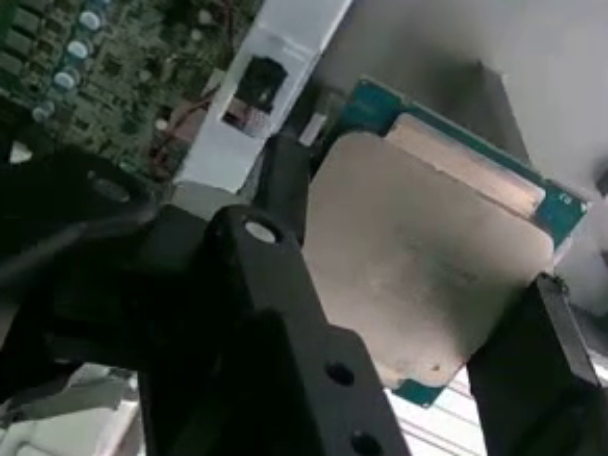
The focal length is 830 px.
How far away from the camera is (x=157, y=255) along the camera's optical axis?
107 millimetres

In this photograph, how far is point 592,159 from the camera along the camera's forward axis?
1.222ft

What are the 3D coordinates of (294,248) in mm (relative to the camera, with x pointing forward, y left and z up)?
(109, 1, -3)

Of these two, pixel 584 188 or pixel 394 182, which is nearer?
pixel 394 182

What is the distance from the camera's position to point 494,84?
1.124 ft

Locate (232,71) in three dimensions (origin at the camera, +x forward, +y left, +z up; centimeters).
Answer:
(19.9, 1.7, 3.7)

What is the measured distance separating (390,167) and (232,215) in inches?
1.30

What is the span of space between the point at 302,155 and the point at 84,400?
0.15 m

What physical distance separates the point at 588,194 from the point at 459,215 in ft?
0.88

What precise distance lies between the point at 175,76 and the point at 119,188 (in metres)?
0.26

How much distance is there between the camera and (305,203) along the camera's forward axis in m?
0.13

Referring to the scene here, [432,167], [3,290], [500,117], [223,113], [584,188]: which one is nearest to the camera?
[3,290]

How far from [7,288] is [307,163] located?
6.2cm

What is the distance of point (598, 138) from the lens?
14.46 inches

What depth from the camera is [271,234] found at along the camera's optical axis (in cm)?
11.2

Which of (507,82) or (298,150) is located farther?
(507,82)

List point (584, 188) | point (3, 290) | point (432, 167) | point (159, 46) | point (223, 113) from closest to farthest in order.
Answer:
1. point (3, 290)
2. point (432, 167)
3. point (223, 113)
4. point (159, 46)
5. point (584, 188)

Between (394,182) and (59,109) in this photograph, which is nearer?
(394,182)

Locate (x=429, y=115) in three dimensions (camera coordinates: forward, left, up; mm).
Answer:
(135, -21, 18)

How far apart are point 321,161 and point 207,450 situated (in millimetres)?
58

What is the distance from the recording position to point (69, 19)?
0.35 m

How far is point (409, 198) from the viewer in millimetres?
134

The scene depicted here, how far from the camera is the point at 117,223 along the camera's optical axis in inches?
3.99
